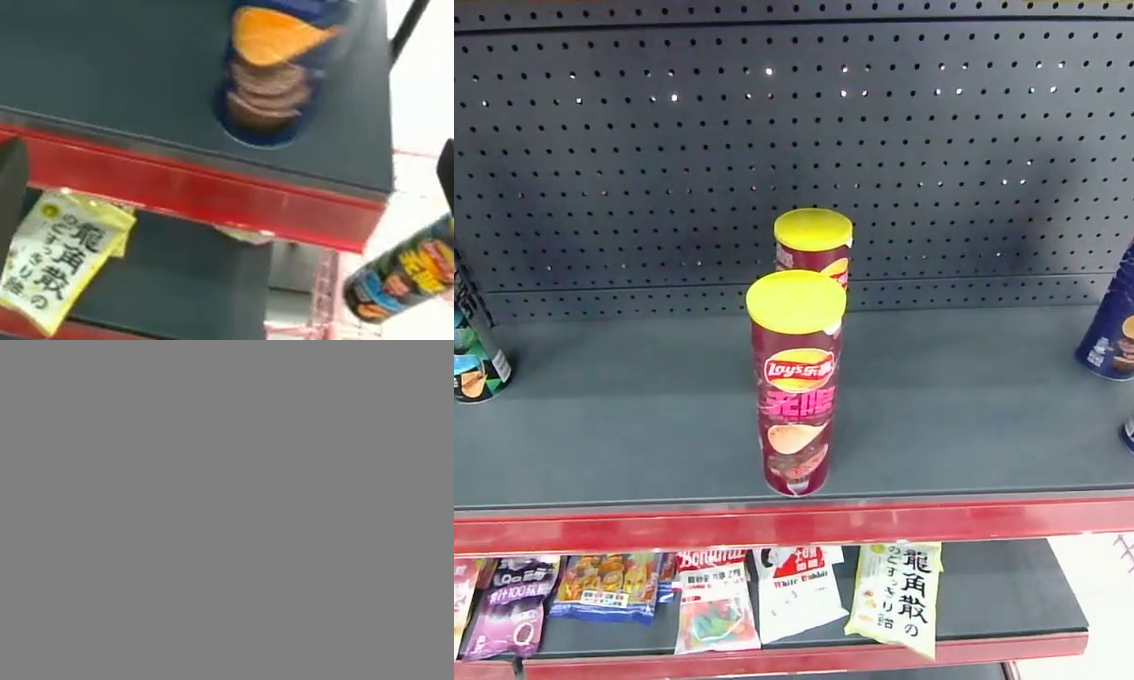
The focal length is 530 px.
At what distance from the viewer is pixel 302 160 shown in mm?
333

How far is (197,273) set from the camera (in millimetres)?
738

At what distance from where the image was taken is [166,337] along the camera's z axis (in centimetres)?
68.6

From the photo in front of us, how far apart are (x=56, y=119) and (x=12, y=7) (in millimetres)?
114

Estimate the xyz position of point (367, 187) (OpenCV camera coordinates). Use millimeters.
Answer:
(85, 11, 331)

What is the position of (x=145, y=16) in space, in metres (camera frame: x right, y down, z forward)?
(-0.060, -0.112, 0.391)

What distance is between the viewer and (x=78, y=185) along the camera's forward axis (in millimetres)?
339

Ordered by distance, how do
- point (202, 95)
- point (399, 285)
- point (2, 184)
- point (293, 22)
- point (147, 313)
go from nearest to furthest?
point (2, 184) → point (293, 22) → point (202, 95) → point (399, 285) → point (147, 313)

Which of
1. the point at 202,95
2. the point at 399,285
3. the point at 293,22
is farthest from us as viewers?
the point at 399,285

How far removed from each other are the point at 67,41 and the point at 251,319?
47.8 cm

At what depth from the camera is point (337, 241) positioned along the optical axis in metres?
0.347

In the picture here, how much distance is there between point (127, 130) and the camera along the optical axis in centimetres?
32.5

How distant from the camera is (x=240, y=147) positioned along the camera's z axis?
0.331 meters

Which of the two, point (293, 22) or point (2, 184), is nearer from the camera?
point (2, 184)

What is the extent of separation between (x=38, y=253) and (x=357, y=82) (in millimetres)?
491

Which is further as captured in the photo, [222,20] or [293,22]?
[222,20]

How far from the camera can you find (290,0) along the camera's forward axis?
0.798 feet

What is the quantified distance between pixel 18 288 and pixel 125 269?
0.142 meters

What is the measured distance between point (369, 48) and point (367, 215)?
0.139 m

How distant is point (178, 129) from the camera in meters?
0.332

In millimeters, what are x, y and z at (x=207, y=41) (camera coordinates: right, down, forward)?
(-14, -92, 385)

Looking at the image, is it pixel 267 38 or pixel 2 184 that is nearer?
pixel 2 184
